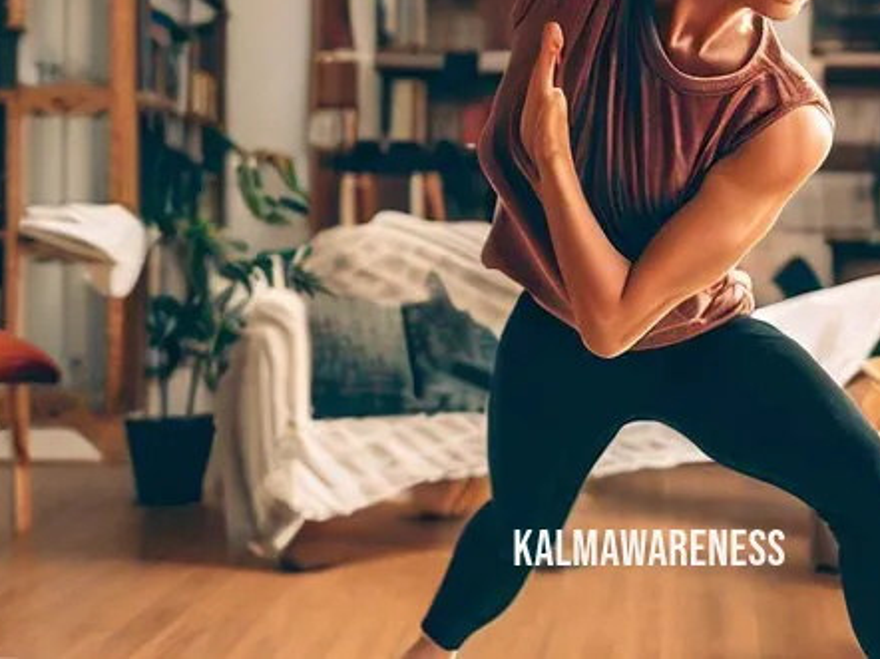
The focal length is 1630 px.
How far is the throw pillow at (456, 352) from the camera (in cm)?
411.3
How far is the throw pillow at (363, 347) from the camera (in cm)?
396.9
